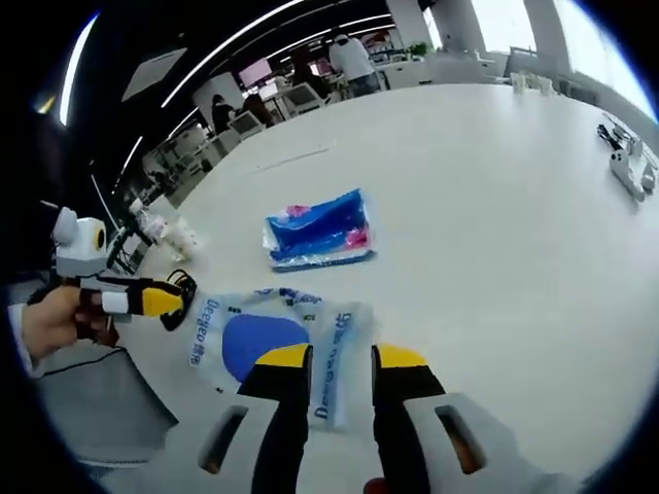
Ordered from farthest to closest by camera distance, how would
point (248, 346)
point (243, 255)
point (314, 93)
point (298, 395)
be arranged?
1. point (314, 93)
2. point (243, 255)
3. point (248, 346)
4. point (298, 395)

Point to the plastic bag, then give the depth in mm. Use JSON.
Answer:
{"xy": [270, 338], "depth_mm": 189}

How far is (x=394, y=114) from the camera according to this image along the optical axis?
49.4cm

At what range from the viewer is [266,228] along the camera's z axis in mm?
266

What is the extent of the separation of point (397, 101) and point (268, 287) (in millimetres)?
709

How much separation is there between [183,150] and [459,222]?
21.067ft

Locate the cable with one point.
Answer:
(186, 283)

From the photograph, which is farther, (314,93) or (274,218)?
(314,93)

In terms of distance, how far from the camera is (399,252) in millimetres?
214

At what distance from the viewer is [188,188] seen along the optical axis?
4.14 metres

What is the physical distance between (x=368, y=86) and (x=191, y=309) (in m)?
2.81

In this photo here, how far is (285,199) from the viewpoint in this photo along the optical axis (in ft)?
1.22

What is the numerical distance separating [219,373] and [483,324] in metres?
0.27

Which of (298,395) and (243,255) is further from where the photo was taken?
(243,255)

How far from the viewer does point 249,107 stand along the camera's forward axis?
2.21 meters

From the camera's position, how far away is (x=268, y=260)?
0.28 metres

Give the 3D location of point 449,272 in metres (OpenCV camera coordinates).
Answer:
(0.100, 0.020, 0.180)

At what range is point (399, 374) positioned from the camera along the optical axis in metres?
0.08

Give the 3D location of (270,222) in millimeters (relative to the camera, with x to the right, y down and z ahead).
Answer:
(-89, -36, 268)

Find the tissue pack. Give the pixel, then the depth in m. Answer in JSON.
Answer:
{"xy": [317, 231], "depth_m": 0.258}
